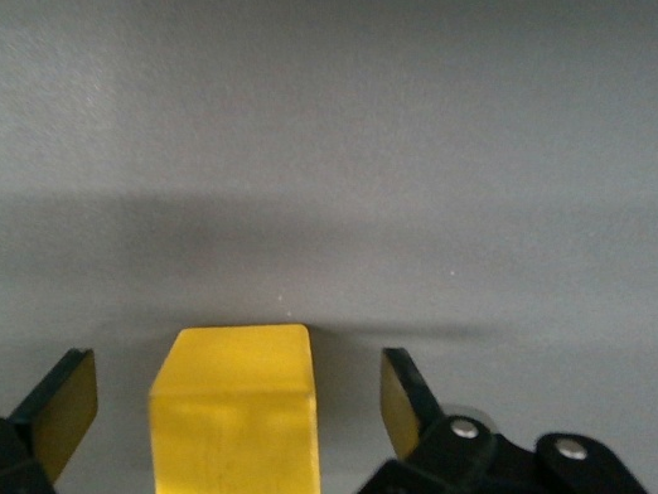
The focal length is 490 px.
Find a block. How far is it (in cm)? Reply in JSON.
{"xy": [233, 406], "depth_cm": 13.5}
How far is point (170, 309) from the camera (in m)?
0.188
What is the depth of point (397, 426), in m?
0.129
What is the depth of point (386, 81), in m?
0.178
